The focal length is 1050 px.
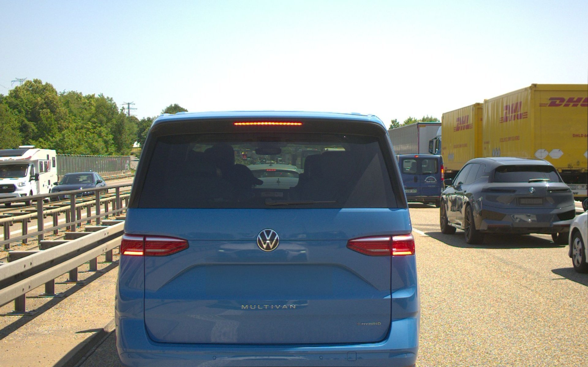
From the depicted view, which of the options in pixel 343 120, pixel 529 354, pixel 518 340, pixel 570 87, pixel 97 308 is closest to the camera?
pixel 343 120

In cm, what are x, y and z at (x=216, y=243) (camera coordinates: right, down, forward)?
(-44, 37, 605)

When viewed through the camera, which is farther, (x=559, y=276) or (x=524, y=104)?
(x=524, y=104)

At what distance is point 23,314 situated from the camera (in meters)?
10.1

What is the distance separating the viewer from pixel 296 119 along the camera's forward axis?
21.1 ft

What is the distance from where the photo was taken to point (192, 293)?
6105mm

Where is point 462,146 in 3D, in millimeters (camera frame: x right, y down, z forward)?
(7502, -1447, 46206)

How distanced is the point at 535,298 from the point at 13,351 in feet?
20.9

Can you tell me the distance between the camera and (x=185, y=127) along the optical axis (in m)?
6.05

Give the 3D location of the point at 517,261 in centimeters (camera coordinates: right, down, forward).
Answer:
(359, 130, 1670)

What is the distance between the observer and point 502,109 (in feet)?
126

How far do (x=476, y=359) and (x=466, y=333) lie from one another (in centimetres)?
126

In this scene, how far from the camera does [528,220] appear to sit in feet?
63.7

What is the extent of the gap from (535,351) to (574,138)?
25.0m

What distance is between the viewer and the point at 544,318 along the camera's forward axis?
417 inches

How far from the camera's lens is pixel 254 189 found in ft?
20.4

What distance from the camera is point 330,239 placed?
6.09 m

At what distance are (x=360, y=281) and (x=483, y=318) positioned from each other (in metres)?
4.88

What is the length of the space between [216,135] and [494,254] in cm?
1282

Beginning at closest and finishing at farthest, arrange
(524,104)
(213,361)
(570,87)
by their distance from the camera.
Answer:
(213,361) < (570,87) < (524,104)

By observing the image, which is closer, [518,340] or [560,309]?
[518,340]

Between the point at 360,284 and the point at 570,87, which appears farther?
the point at 570,87

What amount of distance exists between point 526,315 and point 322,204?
5301 millimetres
